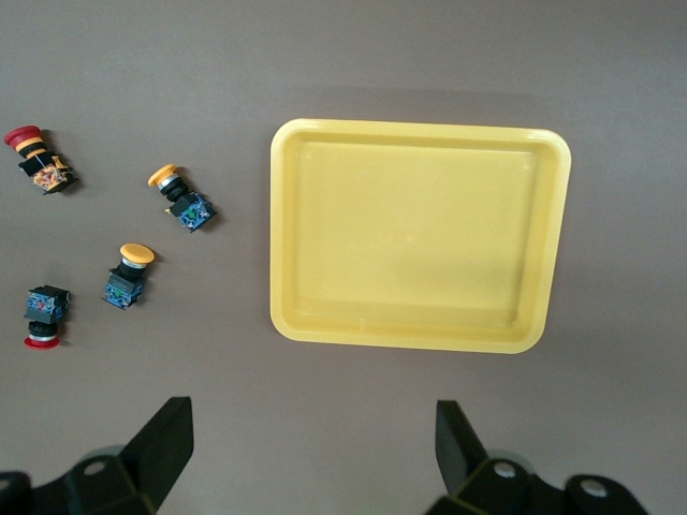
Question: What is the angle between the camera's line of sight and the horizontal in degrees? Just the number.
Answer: 77

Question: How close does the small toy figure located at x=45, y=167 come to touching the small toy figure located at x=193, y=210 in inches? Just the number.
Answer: 4

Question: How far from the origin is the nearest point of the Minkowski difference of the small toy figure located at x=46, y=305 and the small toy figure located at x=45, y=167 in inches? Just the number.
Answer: 5

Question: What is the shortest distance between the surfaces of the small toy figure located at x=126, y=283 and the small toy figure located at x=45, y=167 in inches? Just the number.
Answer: 4

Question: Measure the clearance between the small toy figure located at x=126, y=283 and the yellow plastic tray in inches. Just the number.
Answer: 6

